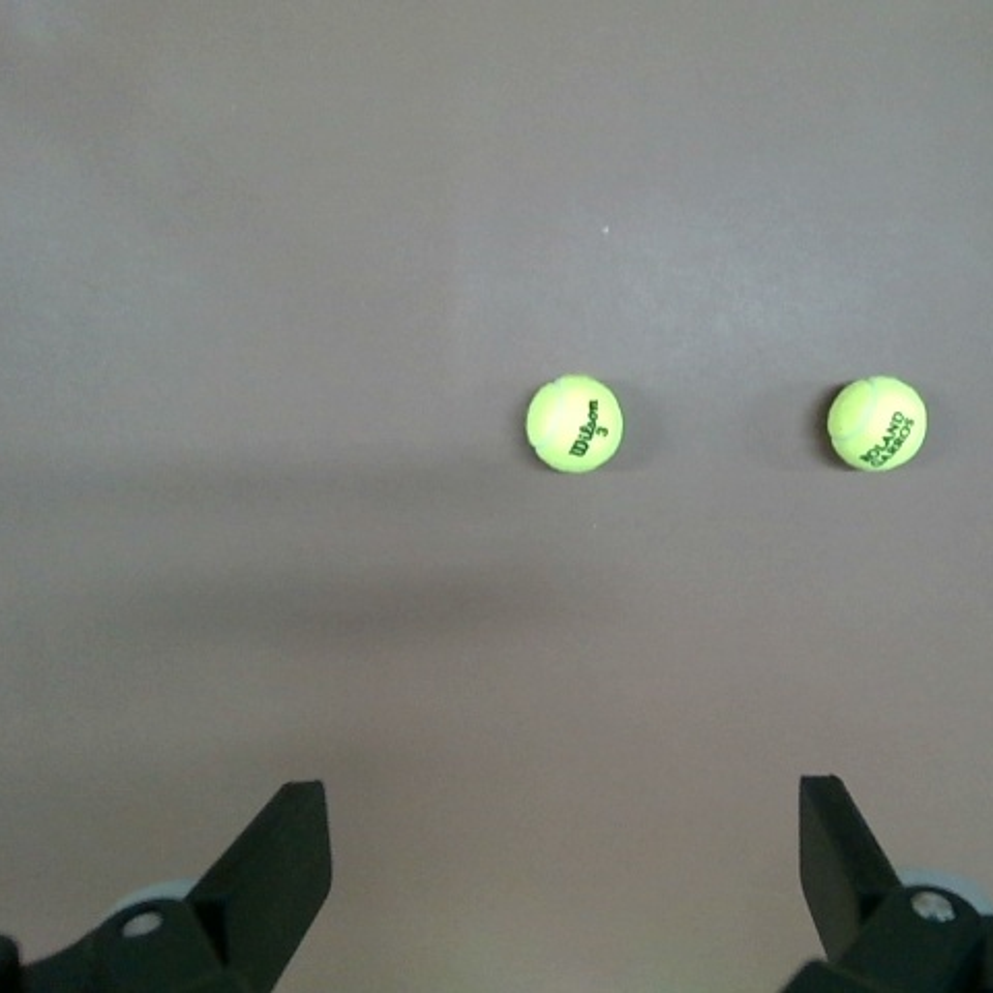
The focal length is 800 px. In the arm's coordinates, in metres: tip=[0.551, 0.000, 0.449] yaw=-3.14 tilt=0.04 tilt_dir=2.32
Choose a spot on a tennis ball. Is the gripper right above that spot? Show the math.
Tennis ball: at (574, 423)
Where the gripper would land: (580, 491)
Error right in the image ≈ -0.002 m
Error up in the image ≈ 0.056 m
Image right, in the arm's axes = (cos(yaw), sin(yaw)) = (cos(-3.14), sin(-3.14)) = (-1.000, -0.002)
Image up, in the arm's axes = (-sin(yaw), cos(yaw)) = (0.002, -1.000)
Move = error right × image right + error up × image up = -0.002 × (-1.000, -0.002) + 0.056 × (0.002, -1.000) = (0.002, -0.056) m
New position = tip + move = (0.551, 0.000) + (0.002, -0.056) = (0.553, -0.056) m
Distance to move = √(0.002² + (-0.056)²) = 0.056 m
Lined up (within 0.02 m)? 0.056 ≥ 0.02, so no
